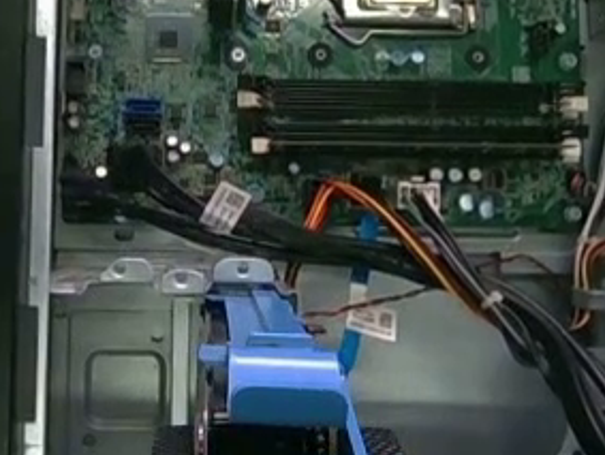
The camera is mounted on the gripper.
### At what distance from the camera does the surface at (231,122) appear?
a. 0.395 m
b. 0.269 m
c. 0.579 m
a.

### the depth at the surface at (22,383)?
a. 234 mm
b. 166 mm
a.

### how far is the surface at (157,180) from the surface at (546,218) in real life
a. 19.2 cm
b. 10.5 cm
a.

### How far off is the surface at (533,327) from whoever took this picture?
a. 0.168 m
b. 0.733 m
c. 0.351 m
c.

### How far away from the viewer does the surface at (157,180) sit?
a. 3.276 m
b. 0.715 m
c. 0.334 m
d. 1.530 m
c.

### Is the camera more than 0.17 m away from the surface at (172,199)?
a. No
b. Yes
b.

